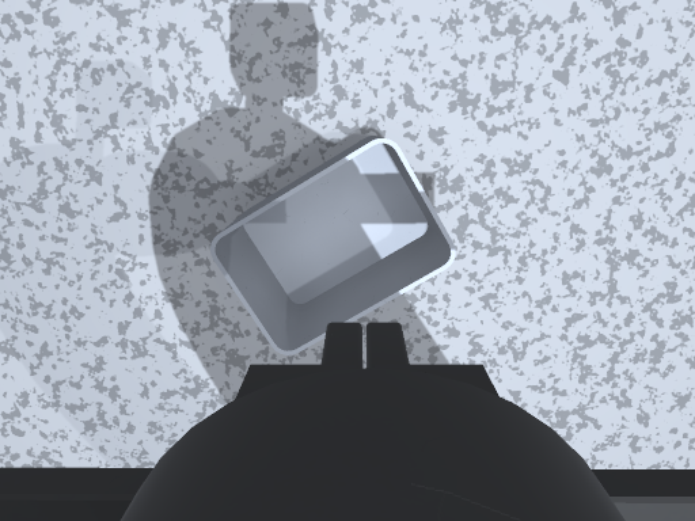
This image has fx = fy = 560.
distance camera to the bin @ (333, 244) = 0.39 m
pixel (635, 330) camera distance = 0.41 m
camera depth of pixel (661, 148) = 0.38 m
true distance pixel (635, 330) to the bin @ (333, 244) = 0.23 m
pixel (591, 29) z distance from camera = 0.36 m
